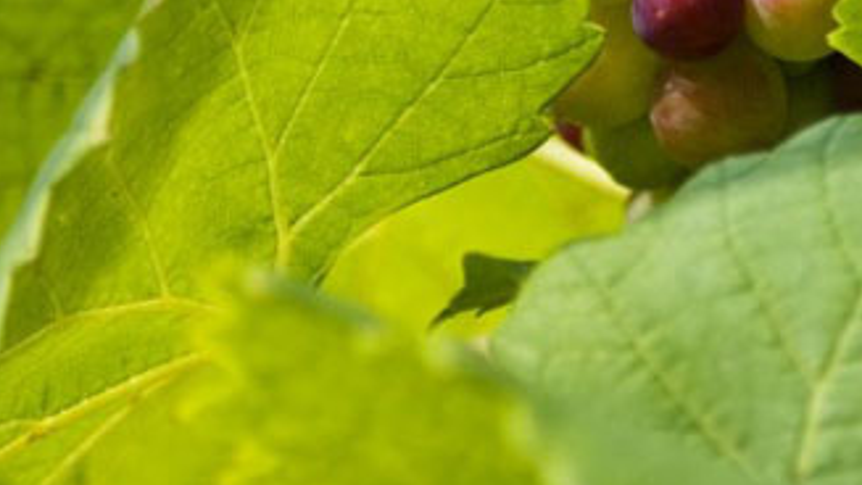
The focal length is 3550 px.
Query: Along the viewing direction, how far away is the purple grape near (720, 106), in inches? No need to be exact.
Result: 13 in
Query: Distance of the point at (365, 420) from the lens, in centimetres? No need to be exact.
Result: 26 cm
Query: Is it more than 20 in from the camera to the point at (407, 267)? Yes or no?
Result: no
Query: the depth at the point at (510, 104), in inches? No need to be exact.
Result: 12 in
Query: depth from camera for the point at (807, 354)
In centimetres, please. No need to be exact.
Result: 28 cm
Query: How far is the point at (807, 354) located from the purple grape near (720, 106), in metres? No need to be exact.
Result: 0.04 m
